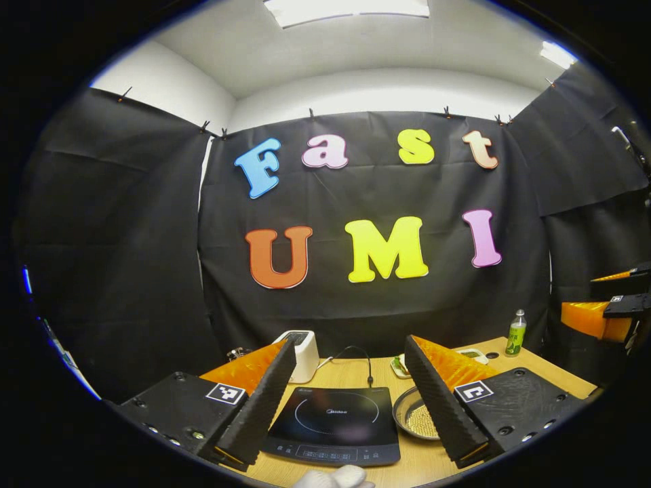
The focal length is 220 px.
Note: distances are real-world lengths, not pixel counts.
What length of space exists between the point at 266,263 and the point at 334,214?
0.379 m

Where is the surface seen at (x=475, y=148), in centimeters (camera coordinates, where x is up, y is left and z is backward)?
(58.6, -76.5, -83.7)

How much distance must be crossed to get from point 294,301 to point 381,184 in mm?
691

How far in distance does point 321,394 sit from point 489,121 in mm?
1678

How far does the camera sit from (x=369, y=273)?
86.6 centimetres

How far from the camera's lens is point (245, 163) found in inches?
39.88

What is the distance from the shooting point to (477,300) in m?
0.745

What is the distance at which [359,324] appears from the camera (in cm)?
82.3

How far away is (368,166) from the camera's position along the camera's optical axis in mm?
924

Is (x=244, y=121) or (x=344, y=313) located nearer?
(x=344, y=313)

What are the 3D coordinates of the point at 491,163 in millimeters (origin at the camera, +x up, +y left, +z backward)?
(493, -846, -813)

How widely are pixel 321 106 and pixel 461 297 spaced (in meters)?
1.441

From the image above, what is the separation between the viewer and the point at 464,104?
87.3 centimetres

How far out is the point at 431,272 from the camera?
32.09 inches

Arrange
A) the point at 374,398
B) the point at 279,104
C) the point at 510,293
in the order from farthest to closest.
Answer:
the point at 279,104, the point at 510,293, the point at 374,398

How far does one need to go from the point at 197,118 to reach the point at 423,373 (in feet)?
5.351

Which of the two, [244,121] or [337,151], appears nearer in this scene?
[337,151]

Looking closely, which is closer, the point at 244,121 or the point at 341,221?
the point at 341,221

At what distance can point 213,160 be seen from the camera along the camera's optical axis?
1.021 m

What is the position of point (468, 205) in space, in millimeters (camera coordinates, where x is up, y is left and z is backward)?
(211, -649, -826)

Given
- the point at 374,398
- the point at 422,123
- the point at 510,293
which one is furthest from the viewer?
the point at 422,123

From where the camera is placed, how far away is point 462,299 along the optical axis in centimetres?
76.0

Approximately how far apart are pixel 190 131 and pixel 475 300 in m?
1.661
